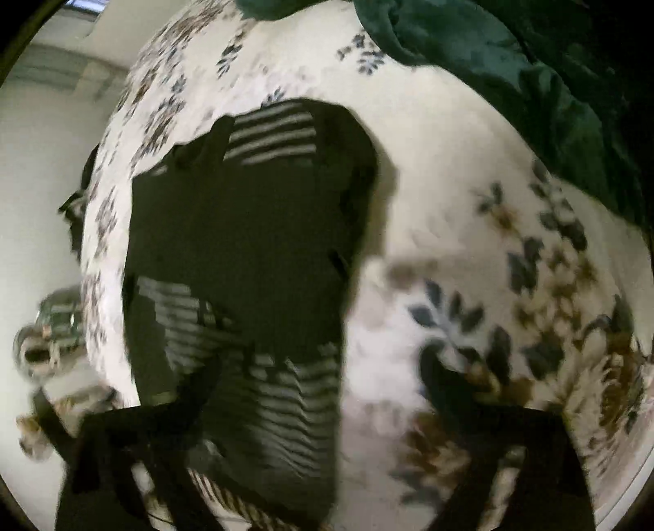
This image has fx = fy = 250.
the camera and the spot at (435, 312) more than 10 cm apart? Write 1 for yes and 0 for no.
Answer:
1
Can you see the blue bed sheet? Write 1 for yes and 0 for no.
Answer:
0
